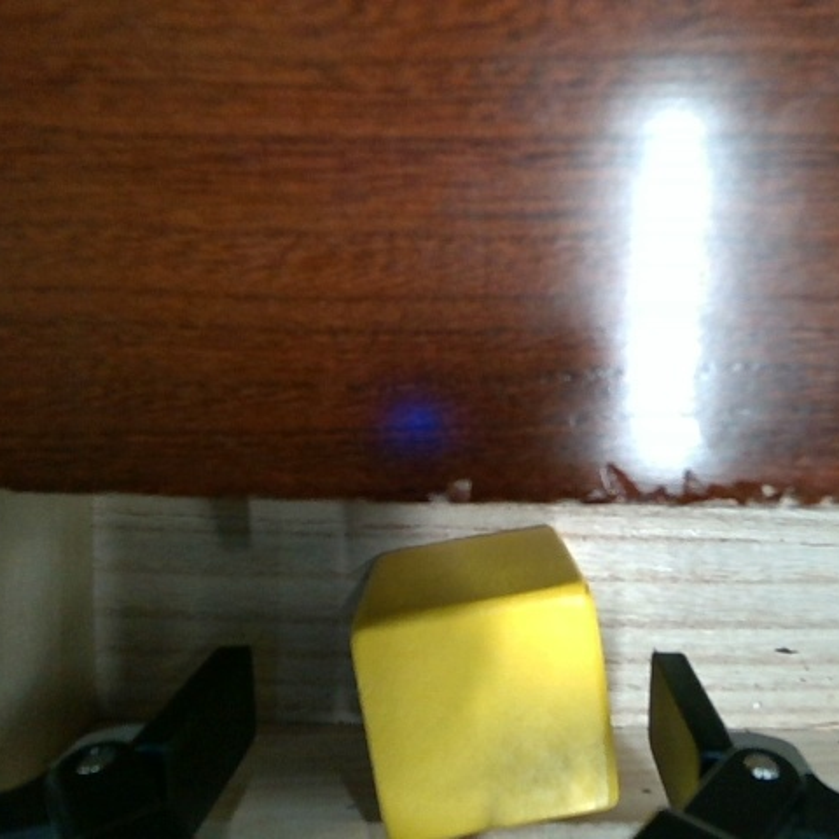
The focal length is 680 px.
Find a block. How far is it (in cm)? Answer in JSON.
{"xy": [476, 647], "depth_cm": 13.3}
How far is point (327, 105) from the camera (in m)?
0.087
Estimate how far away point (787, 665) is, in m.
0.192
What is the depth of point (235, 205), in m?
0.087
